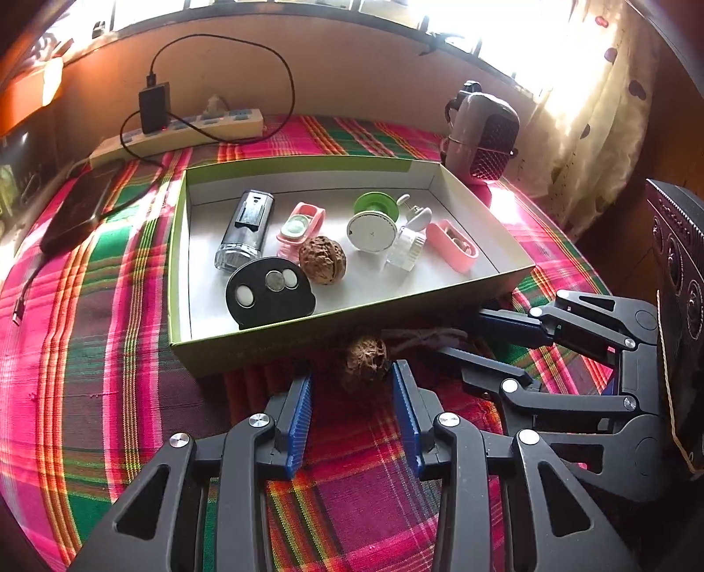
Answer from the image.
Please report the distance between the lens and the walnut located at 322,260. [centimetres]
14.5 centimetres
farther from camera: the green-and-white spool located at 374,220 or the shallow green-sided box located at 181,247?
The green-and-white spool
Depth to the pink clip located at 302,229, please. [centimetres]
15.7 centimetres
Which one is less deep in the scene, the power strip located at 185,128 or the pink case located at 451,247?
The pink case
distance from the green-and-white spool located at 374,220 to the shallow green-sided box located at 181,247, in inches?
4.7 inches
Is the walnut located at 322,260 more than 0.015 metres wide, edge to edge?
Yes
